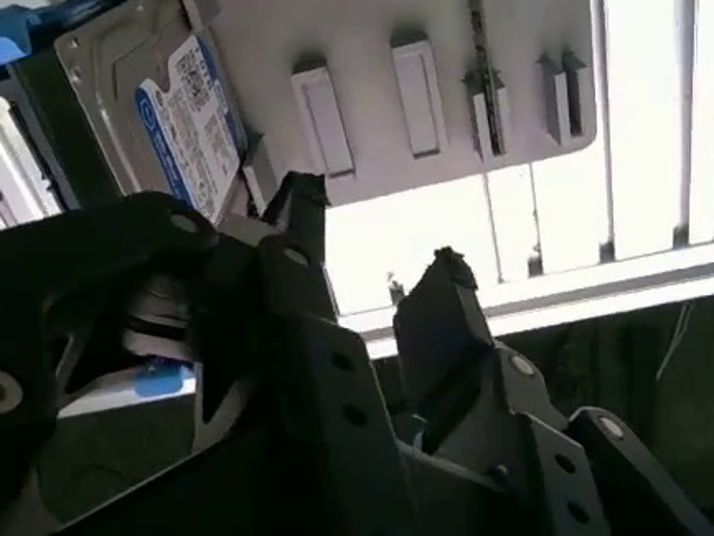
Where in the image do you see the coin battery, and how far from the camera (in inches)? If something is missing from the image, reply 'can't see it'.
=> can't see it
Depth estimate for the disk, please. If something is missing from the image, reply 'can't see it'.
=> 8.6 in from the camera.
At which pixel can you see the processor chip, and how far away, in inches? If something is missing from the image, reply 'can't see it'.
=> can't see it
